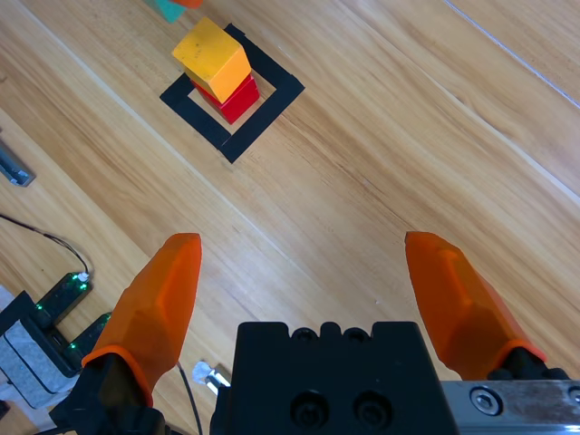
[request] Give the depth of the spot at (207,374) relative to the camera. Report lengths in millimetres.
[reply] roughly 323 mm
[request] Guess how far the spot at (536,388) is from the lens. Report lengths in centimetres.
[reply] roughly 7.5 cm
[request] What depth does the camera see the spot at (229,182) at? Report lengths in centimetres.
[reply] roughly 33.9 cm
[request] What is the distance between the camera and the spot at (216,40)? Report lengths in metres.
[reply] roughly 0.267 m
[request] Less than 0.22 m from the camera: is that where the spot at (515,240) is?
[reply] nope
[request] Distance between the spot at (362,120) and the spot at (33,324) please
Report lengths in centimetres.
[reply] roughly 35.7 cm
